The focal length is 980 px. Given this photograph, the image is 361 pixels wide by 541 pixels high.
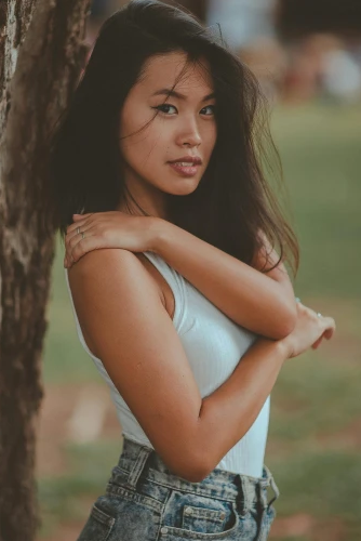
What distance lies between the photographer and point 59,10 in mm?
2161

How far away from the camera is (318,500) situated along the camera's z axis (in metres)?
4.18

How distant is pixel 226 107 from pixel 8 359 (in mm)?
884

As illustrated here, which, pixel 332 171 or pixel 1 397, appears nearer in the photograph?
pixel 1 397

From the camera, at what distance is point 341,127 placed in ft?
51.4

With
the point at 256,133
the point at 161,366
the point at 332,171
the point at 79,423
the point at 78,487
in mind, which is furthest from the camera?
the point at 332,171

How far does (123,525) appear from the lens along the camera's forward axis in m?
1.83

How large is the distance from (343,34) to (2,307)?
21402mm

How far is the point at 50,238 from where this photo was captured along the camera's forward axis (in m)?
2.42

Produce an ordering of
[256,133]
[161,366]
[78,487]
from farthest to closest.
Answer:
[78,487]
[256,133]
[161,366]

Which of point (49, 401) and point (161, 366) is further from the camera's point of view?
point (49, 401)

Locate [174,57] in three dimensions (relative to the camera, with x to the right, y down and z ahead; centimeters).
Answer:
(-1, -42, 191)

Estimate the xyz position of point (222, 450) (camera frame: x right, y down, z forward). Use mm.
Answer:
(75, 323, 1773)

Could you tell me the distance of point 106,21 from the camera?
1974mm

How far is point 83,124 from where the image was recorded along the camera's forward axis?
203 cm

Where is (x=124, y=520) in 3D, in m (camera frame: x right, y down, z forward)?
(-0.10, 0.46, 1.83)

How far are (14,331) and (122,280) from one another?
739 millimetres

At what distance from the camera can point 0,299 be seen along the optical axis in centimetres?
233

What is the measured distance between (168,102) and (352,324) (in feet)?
15.7

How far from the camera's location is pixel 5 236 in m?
2.30

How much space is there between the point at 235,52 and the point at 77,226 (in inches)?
19.4

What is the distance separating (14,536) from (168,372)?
1.06 m

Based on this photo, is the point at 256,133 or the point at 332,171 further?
the point at 332,171
